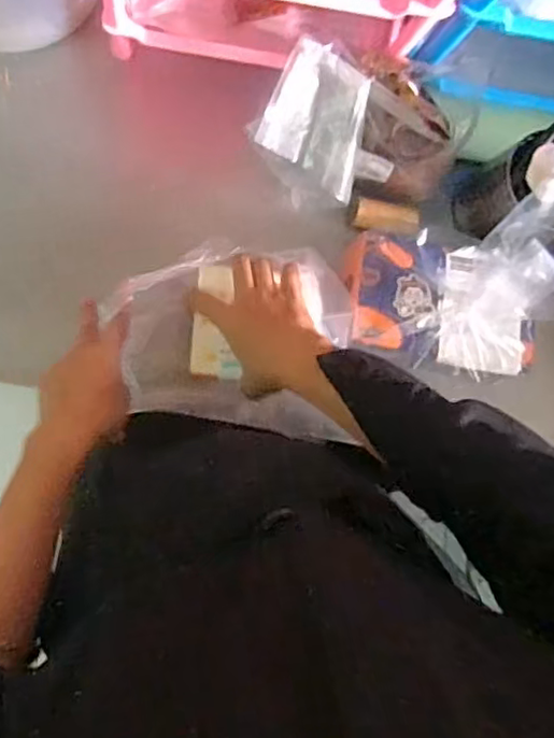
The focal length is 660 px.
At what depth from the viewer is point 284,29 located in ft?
2.228

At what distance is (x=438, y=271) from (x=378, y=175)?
0.111m

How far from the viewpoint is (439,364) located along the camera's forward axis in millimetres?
667

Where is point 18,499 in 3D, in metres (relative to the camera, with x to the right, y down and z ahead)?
(-0.178, 0.087, 0.456)

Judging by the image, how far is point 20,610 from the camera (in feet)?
1.428

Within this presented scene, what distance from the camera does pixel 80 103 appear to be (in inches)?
26.53

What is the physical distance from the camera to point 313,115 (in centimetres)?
58.6

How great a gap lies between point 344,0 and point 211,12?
20.7cm

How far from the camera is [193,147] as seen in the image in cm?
72.0

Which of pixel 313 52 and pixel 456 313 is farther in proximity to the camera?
pixel 456 313

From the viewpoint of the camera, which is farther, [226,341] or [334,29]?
[334,29]

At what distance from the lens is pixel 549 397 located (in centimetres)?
79.8

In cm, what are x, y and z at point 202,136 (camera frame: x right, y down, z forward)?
(-8.5, -27.0, 72.3)

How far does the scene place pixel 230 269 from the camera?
2.021ft

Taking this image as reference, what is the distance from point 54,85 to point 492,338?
0.524 meters

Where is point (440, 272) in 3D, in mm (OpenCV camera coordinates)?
(157, -99, 667)

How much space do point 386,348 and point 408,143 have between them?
7.90 inches

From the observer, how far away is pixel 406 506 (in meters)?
0.493

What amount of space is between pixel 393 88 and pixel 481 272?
0.609 feet

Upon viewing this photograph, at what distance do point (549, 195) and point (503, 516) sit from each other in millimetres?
256
